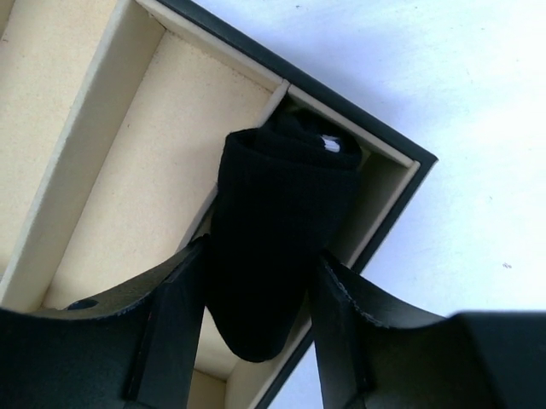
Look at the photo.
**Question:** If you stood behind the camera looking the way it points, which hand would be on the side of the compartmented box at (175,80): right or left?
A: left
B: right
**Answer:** A

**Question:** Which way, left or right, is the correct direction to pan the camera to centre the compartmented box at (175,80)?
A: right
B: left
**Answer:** B

